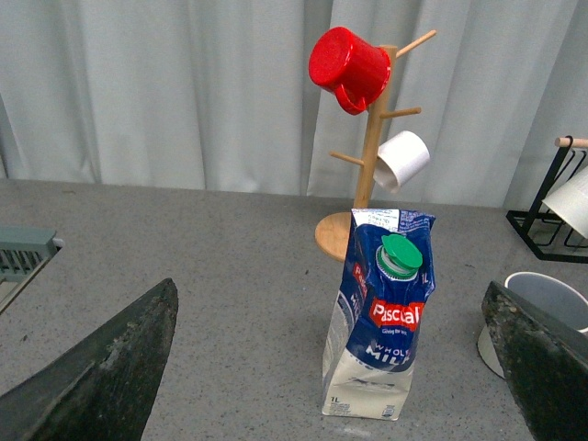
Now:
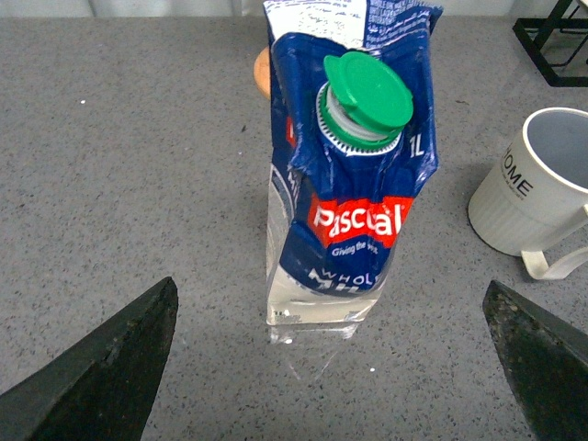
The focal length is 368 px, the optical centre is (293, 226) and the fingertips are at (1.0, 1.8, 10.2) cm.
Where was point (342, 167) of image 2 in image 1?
[388, 285]
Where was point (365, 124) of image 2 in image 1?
[400, 265]
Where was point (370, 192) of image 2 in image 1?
[402, 300]
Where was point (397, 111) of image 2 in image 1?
[415, 261]
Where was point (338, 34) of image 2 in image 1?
[386, 225]
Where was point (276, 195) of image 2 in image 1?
[339, 311]
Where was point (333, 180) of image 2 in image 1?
[384, 291]
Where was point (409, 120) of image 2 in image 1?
[420, 265]
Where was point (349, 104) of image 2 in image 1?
[392, 255]
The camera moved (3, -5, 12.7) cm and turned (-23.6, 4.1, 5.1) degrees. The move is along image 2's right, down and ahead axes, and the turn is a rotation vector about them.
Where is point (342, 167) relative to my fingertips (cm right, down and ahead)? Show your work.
Match in image 1: (388, 285)
Lens distortion: small
Without the rotation = (388, 285) rotated by (23.6, -4.1, -5.1) degrees = (360, 124)
Shift in y = 124 − 167 = -43 px
Pixels from centre = 124 − 226 = -102 px
Depth = (focal length × move down − pixels from centre × move ahead) ÷ shift = (368 × (-5) − (-102) × 12.7) ÷ (-43) = (-1840 − (-1295.4)) ÷ (-43) = -544.6 ÷ (-43) = 12.7 cm
Right of the camera = (x − centre x) × depth ÷ focal length = (342 − 293) × 12.7 ÷ 368 = 1.7 cm
Down from the camera = (y − centre y) × depth ÷ focal length = (167 − 226) × 12.7 ÷ 368 = -2.0 cm
Offset = (right, down, depth) − fingertips = (1.7, -2.0, 12.7) − (1.0, 1.8, 10.2) = (0.7, -3.8, 2.5) cm
Would closing now pinch that exact spot? no
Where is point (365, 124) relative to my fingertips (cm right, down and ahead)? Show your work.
Match in image 1: (400, 265)
Lens distortion: small
Without the rotation = (400, 265) rotated by (23.6, -4.1, -5.1) degrees = (372, 101)
Shift in y = 101 − 124 = -23 px
Pixels from centre = 101 − 226 = -125 px
Depth = (focal length × move down − pixels from centre × move ahead) ÷ shift = (368 × (-5) − (-125) × 12.7) ÷ (-23) = (-1840 − (-1587.5)) ÷ (-23) = -252.5 ÷ (-23) = 11.0 cm
Right of the camera = (x − centre x) × depth ÷ focal length = (365 − 293) × 11.0 ÷ 368 = 2.2 cm
Down from the camera = (y − centre y) × depth ÷ focal length = (124 − 226) × 11.0 ÷ 368 = -3.0 cm
Offset = (right, down, depth) − fingertips = (2.2, -3.0, 11.0) − (1.0, 1.8, 10.2) = (1.2, -4.8, 0.8) cm
Would closing now pinch that exact spot? no
